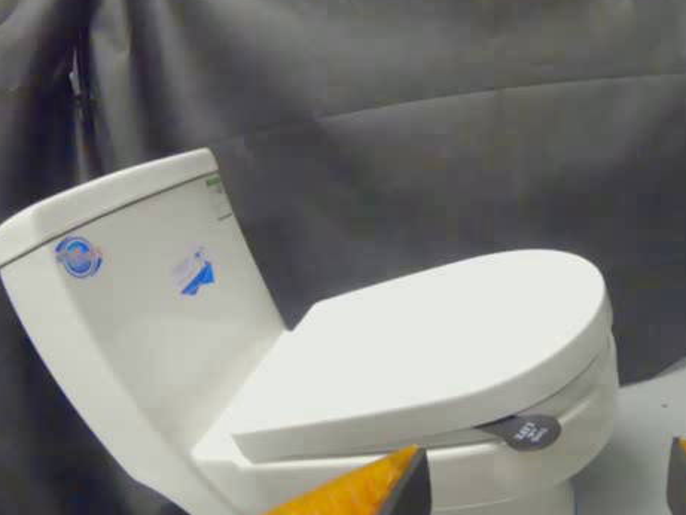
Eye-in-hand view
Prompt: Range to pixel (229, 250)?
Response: Relative to the camera, pixel (229, 250) sits at a depth of 63.4 cm.

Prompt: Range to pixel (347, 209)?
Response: Relative to the camera, pixel (347, 209) sits at a depth of 90.7 cm.

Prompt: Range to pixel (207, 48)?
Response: Relative to the camera, pixel (207, 48) sits at a depth of 86.8 cm.

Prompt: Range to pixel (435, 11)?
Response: Relative to the camera, pixel (435, 11) sits at a depth of 72.0 cm.

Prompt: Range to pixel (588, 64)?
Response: Relative to the camera, pixel (588, 64) sits at a depth of 67.1 cm.

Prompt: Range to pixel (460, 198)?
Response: Relative to the camera, pixel (460, 198) sits at a depth of 82.9 cm.

